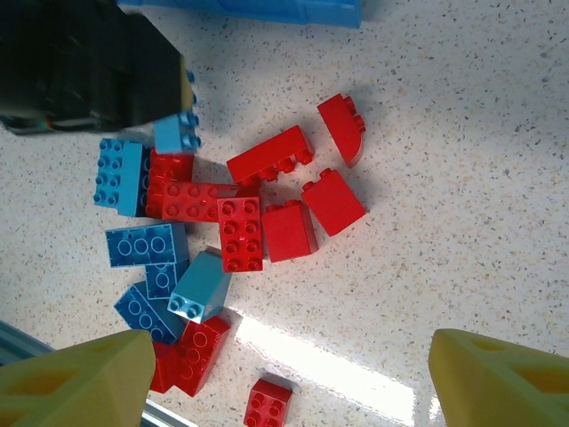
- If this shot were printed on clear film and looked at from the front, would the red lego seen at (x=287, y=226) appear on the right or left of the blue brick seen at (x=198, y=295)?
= right
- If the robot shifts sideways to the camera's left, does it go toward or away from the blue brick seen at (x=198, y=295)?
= toward
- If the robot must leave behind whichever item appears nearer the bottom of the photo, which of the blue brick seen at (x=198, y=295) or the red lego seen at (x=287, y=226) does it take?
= the red lego
